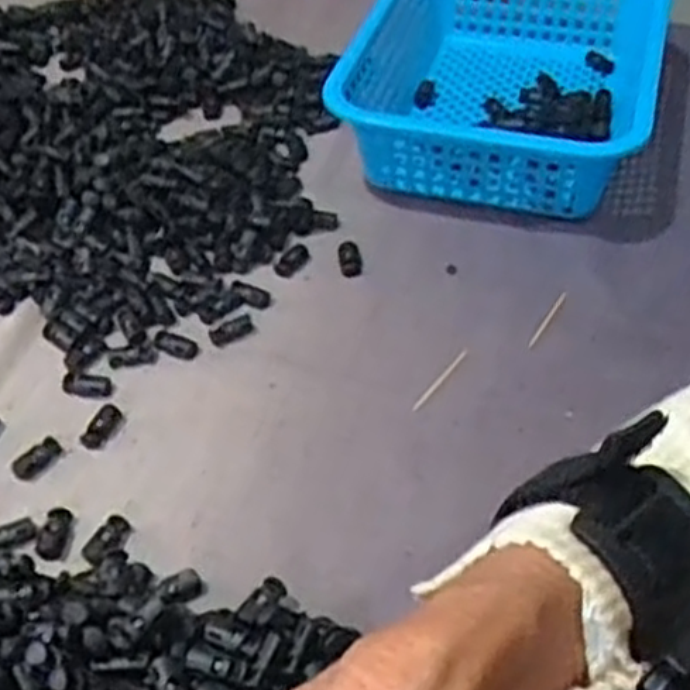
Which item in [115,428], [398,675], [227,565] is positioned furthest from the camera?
[115,428]

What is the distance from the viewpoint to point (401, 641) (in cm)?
21.3

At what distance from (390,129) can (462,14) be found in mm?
271

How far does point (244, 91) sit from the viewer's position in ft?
2.690

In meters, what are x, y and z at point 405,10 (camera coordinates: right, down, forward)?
(0.052, -0.282, 0.852)

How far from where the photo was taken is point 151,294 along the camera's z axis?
0.651 metres

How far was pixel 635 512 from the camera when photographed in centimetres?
25.2

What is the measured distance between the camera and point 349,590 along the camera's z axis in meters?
0.490

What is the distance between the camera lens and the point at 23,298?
64.9cm

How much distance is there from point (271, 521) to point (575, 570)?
0.994 ft

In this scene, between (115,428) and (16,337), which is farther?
(16,337)

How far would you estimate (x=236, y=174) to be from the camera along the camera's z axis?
71.7 cm

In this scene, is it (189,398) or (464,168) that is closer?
(189,398)

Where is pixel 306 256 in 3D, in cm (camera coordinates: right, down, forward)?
(-2.5, -6.0, 68.0)

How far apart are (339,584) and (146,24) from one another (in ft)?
1.875

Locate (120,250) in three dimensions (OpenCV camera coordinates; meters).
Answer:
(-0.150, -0.063, 0.682)

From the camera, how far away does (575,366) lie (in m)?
0.600

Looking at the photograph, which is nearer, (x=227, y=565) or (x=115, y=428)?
(x=227, y=565)

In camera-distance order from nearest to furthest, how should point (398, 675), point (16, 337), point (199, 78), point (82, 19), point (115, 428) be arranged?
point (398, 675)
point (115, 428)
point (16, 337)
point (199, 78)
point (82, 19)

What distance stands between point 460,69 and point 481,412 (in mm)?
410

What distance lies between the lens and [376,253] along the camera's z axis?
2.246 feet

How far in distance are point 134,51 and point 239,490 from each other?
467 millimetres

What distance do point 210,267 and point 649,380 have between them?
294mm
